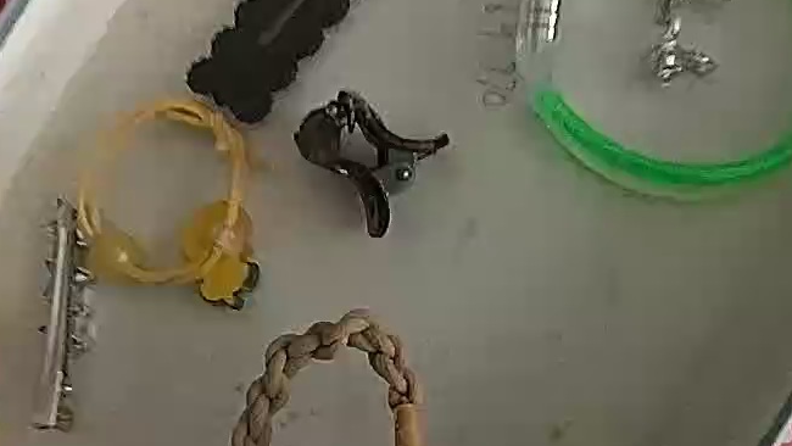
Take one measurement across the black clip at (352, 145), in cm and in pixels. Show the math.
Real span ~ 2.8 cm
Opposite edges: (308, 114), (408, 185)
Apparent span = sqrt((408 - 308)**2 + (185 - 114)**2) = 123 px
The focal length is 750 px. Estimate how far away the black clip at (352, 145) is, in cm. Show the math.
Depth = focal length * real span / apparent span = 750 * 2.8 / 123 = 17.1 cm
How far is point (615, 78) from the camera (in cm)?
15.4
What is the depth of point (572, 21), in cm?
15.8
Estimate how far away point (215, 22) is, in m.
0.189
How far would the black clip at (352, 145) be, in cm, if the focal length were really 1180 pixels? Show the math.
Depth = focal length * real span / apparent span = 1180 * 2.8 / 123 = 26.9 cm
